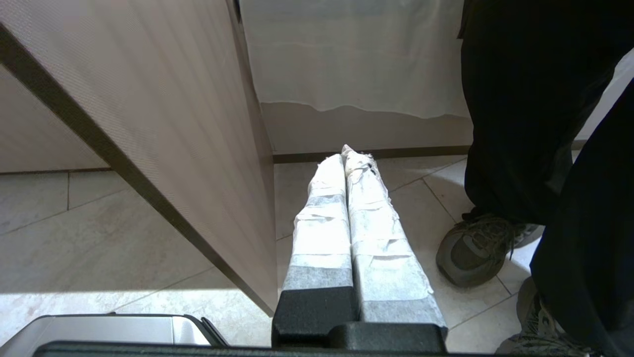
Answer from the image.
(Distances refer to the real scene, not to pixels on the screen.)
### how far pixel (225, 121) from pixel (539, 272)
about 0.601 m

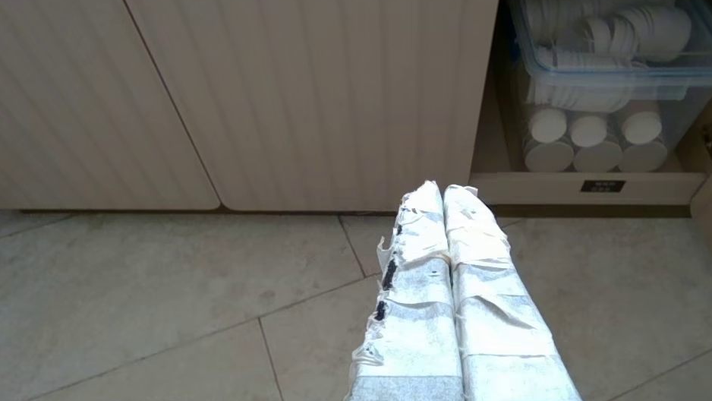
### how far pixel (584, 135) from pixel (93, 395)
about 0.872 m

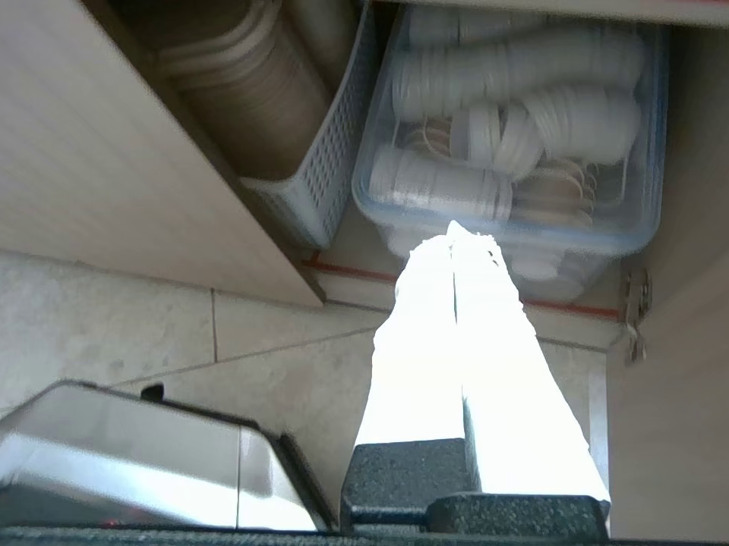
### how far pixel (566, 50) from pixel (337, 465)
about 0.621 m

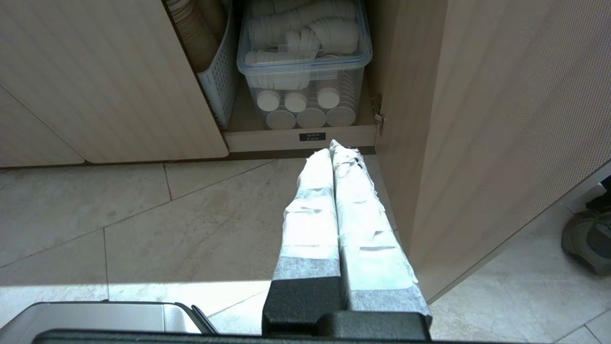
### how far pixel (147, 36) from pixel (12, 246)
about 0.717 m

